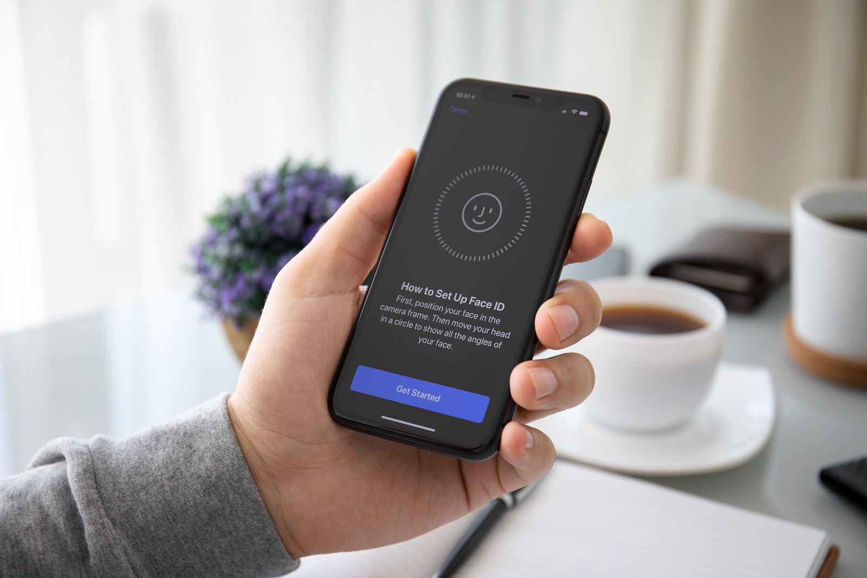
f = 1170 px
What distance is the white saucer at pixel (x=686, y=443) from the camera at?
64.4cm.
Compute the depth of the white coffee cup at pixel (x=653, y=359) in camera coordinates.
It's 61.6cm away.
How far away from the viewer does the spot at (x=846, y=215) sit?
I'd estimate 74.2cm.
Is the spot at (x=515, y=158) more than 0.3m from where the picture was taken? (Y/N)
Y
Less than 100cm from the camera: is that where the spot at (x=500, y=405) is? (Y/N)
Y
